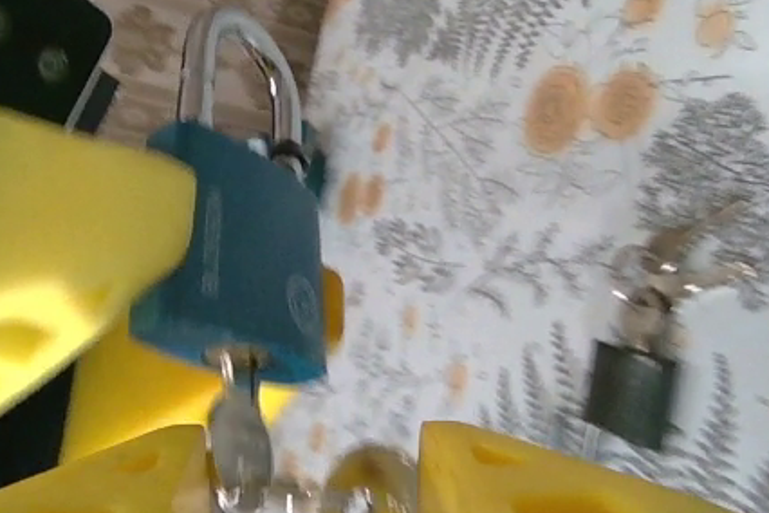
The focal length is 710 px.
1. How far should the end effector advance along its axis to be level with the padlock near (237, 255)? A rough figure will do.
2 centimetres
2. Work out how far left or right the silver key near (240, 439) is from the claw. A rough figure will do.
left by 1 centimetre
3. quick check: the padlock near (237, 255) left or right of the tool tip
left
